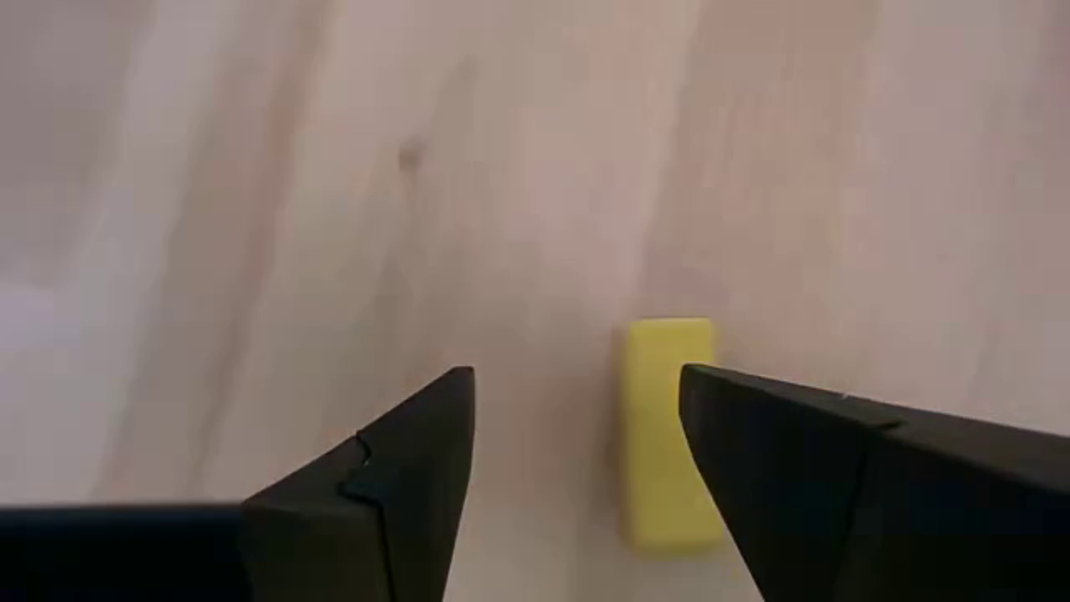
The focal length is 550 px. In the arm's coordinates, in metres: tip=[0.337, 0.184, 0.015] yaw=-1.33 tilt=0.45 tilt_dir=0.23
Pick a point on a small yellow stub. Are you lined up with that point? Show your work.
Small yellow stub: at (667, 433)
Where the gripper would land: (575, 383)
Error right in the picture ≈ 0.021 m
Error up in the picture ≈ -0.011 m
Picture right, in the arm's axes = (cos(yaw), sin(yaw)) = (cos(-1.33), sin(-1.33)) = (0.238, -0.971)
Picture up, in the arm's axes = (-sin(yaw), cos(yaw)) = (0.971, 0.238)
Move = error right * picture right + error up * picture up = 0.021 * (0.238, -0.971) + (-0.011) * (0.971, 0.238) = (-0.006, -0.023) m
Target = tip + move = (0.337, 0.184) + (-0.006, -0.023) = (0.331, 0.161) m
Distance to move = sqrt((-0.006)^2 + (-0.023)^2) = 0.024 m
Lined up (within 0.02 m)? 0.024 >= 0.02, so no
